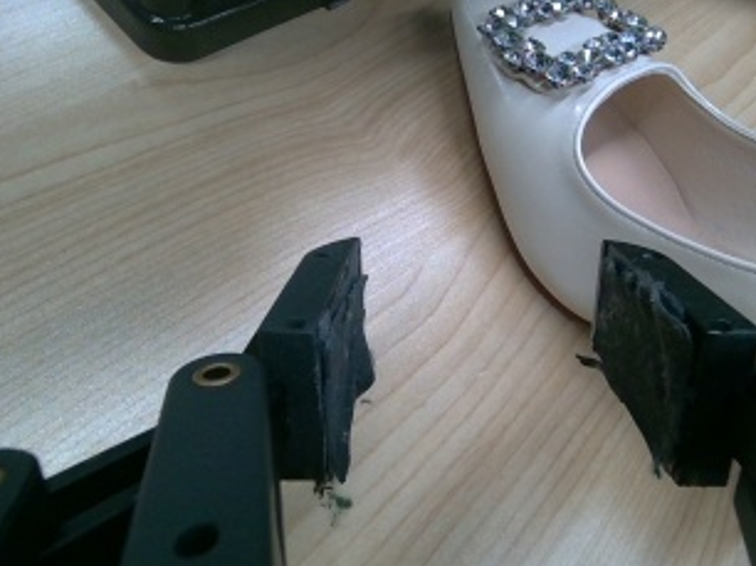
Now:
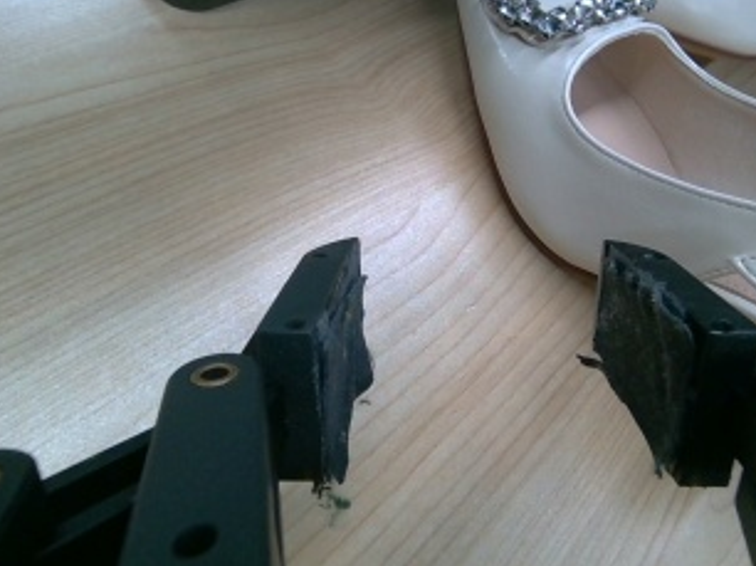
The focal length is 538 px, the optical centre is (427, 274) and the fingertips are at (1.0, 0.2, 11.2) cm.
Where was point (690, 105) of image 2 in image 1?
[705, 144]
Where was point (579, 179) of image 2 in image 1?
[589, 232]
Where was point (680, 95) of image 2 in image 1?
[695, 134]
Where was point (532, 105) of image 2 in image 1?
[540, 156]
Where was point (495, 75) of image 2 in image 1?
[500, 123]
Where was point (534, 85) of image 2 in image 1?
[543, 135]
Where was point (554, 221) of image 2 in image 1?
[562, 273]
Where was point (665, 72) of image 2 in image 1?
[678, 111]
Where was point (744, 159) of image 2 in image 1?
out of view
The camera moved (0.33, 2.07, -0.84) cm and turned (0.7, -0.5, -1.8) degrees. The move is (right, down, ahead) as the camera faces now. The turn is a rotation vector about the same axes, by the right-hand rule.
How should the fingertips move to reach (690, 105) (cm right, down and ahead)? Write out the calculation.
In image 1: (705, 144)
Lens distortion: small
With the camera's turn undone = (705, 144) rotated by (-0.7, 0.5, 1.8) degrees = (714, 159)
Shift in y = 159 - 105 = 54 px
Pixels from centre = 159 - 274 = -115 px
Depth = (focal length * move down - pixels from centre * move ahead) / shift = (538 * 2.07 - (-115) * (-0.84)) / 54 = (1113.66 - 96.6) / 54 = 1017.06 / 54 = 18.8 cm
Right of the camera = (x - centre x) * depth / focal length = (690 - 427) * 18.8 / 538 = 9.2 cm
Down from the camera = (y - centre y) * depth / focal length = (105 - 274) * 18.8 / 538 = -5.9 cm
From the fingertips = (right, down, depth) - fingertips = (9.2, -5.9, 18.8) - (1.0, 0.2, 11.2) = (8.2, -6.1, 7.6) cm
If I closed now, would that point be between the fingertips? no
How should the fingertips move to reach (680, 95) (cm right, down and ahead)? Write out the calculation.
In image 1: (695, 134)
Lens distortion: small
With the camera's turn undone = (695, 134) rotated by (-0.7, 0.5, 1.8) degrees = (704, 149)
Shift in y = 149 - 95 = 54 px
Pixels from centre = 149 - 274 = -125 px
Depth = (focal length * move down - pixels from centre * move ahead) / shift = (538 * 2.07 - (-125) * (-0.84)) / 54 = (1113.66 - 105) / 54 = 1008.66 / 54 = 18.7 cm
Right of the camera = (x - centre x) * depth / focal length = (680 - 427) * 18.7 / 538 = 8.8 cm
Down from the camera = (y - centre y) * depth / focal length = (95 - 274) * 18.7 / 538 = -6.2 cm
From the fingertips = (right, down, depth) - fingertips = (8.8, -6.2, 18.7) - (1.0, 0.2, 11.2) = (7.8, -6.4, 7.5) cm
If I closed now, would that point be between the fingertips? no
